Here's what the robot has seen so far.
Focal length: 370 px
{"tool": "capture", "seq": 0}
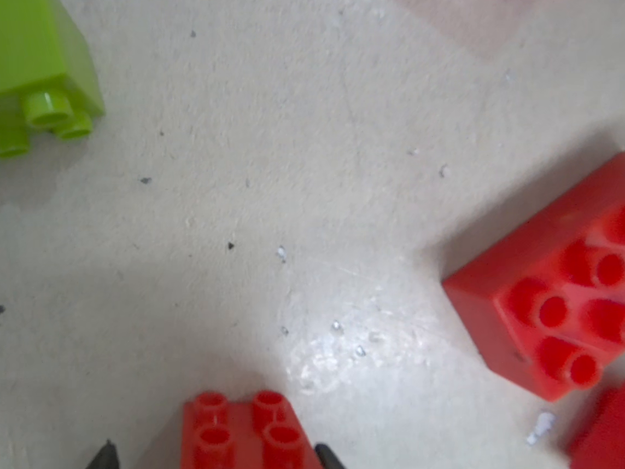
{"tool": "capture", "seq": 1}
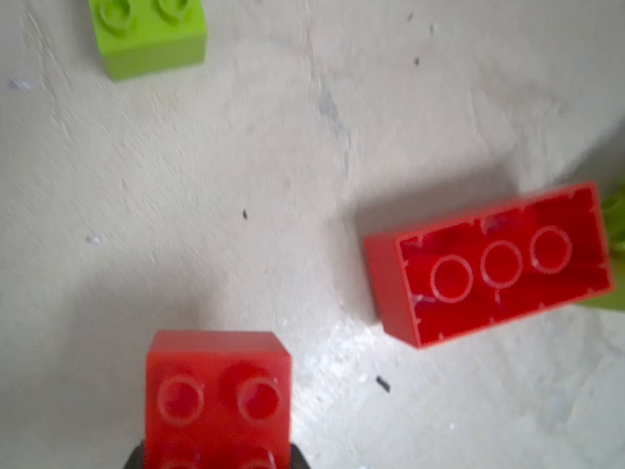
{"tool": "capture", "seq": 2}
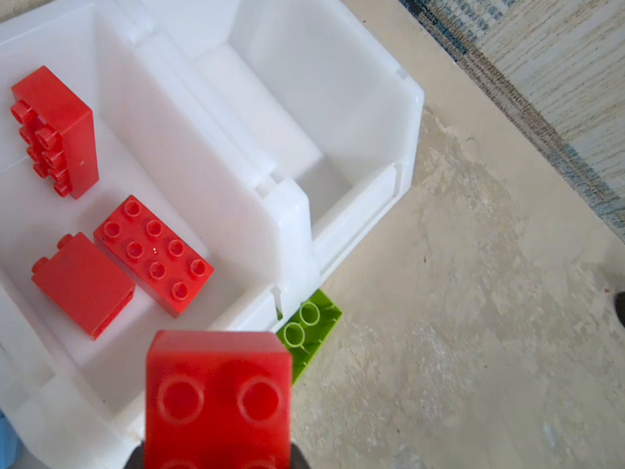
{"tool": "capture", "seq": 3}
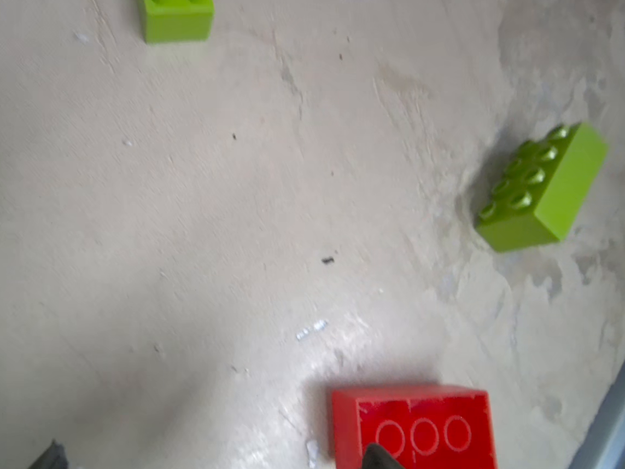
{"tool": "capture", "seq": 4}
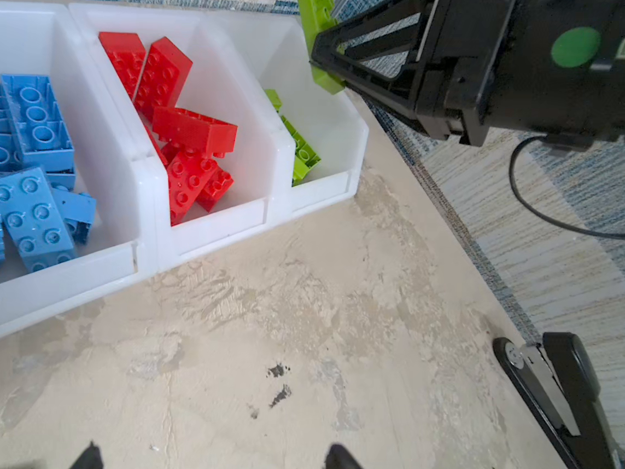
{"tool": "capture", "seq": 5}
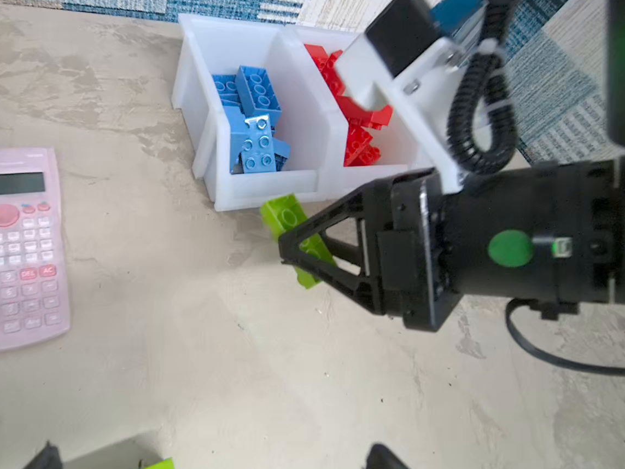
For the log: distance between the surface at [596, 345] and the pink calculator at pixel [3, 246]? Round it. 61 centimetres.
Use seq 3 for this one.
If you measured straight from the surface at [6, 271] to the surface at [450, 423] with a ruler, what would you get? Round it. 19 centimetres.
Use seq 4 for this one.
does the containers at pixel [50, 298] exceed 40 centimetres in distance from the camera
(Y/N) N.
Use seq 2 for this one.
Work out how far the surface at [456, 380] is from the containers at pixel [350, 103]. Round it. 19 centimetres.
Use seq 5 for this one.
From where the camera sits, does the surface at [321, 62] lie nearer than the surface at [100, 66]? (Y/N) N.
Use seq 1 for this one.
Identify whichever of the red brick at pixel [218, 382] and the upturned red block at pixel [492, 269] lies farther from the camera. The upturned red block.
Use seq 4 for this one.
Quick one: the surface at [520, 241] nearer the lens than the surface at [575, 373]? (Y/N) N.
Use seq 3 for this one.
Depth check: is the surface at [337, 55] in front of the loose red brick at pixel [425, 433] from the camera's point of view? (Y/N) N.
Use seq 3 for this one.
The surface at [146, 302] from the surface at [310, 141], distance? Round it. 11 centimetres.
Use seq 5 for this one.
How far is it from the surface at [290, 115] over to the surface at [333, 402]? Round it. 26 centimetres.
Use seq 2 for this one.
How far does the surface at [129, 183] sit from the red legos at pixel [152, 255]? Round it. 5 centimetres.
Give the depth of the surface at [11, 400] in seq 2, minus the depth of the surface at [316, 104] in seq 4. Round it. -31 centimetres.
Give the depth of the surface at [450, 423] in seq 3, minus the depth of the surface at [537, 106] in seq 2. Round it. -30 centimetres.
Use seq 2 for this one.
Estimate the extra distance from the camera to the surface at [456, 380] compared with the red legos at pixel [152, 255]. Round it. 10 centimetres.
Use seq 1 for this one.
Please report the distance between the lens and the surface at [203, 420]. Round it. 7 centimetres.
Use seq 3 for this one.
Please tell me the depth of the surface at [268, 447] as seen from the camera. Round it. 16 centimetres.
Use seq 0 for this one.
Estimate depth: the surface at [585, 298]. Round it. 11 centimetres.
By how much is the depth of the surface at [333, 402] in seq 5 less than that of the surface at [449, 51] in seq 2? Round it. 17 centimetres.
